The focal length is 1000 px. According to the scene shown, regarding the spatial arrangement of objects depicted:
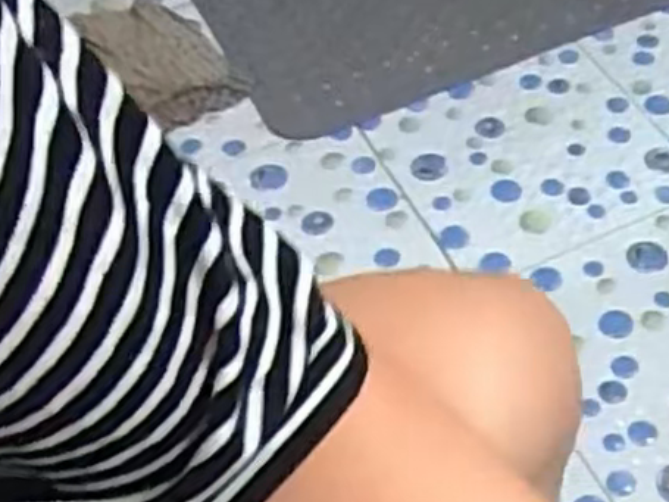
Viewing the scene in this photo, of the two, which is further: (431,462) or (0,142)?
(431,462)

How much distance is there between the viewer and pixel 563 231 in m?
1.024

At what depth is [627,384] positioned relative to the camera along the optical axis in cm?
88.9

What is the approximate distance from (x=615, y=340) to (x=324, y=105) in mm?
475

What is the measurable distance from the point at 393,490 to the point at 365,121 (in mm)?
892

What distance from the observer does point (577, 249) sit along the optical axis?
100.3cm

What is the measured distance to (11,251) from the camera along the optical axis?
0.207 metres

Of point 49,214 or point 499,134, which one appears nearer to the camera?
point 49,214

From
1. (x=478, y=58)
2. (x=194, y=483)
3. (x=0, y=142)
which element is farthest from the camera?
(x=478, y=58)

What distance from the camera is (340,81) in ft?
4.064

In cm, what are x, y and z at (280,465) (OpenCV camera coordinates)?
(-1.5, 5.9, 27.5)

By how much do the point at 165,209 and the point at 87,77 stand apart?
3.4 cm

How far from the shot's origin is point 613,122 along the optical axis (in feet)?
3.658

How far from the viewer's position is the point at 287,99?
1215 millimetres

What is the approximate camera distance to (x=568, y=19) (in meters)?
1.247

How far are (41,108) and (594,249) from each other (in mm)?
843

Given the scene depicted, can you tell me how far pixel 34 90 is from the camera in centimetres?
21.7

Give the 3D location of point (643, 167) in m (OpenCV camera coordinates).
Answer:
(0.335, -0.092, 1.068)

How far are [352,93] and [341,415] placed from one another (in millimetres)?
994

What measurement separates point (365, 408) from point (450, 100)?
0.921 m

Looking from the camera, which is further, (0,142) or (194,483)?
(194,483)

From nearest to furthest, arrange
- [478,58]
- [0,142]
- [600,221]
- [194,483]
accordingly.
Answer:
[0,142] < [194,483] < [600,221] < [478,58]

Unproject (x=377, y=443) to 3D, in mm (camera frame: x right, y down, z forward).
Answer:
(12, 53, 275)
